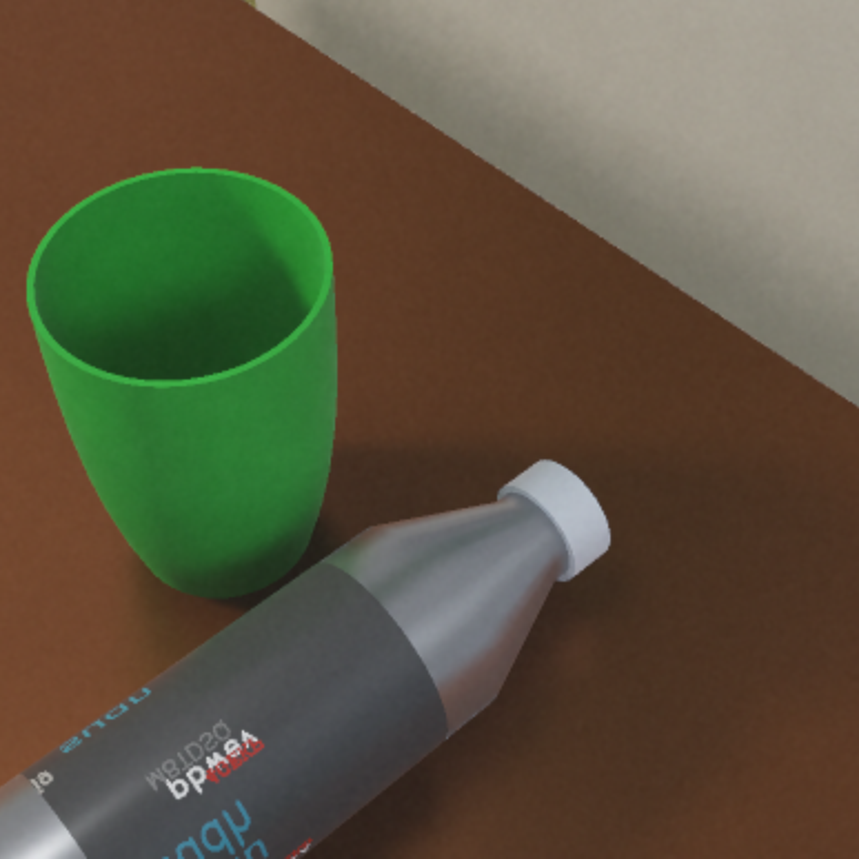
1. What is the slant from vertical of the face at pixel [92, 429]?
about 2°
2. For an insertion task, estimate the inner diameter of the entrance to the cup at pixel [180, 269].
about 69 mm
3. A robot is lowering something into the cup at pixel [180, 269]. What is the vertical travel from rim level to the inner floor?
about 102 mm
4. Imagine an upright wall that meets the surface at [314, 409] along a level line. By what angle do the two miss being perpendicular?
about 88°
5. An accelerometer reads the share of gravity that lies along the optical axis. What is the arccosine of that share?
about 38°
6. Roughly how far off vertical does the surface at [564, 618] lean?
about 90°
